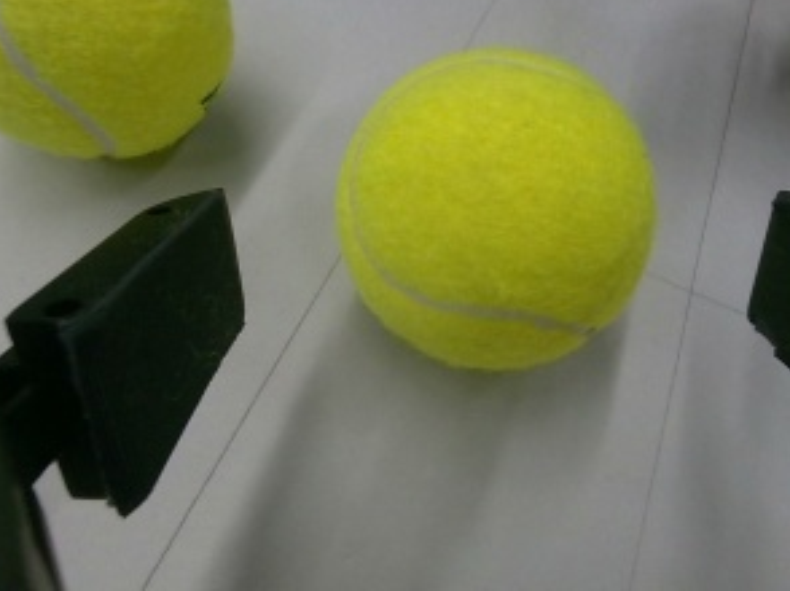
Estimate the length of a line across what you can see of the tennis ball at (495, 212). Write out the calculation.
Real size ~ 6.1 cm
Opposite edges: (495, 49), (495, 369)
Apparent size = 369 - 49 = 320 px
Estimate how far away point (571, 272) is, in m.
0.099
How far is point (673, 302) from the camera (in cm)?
16.4
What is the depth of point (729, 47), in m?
0.225
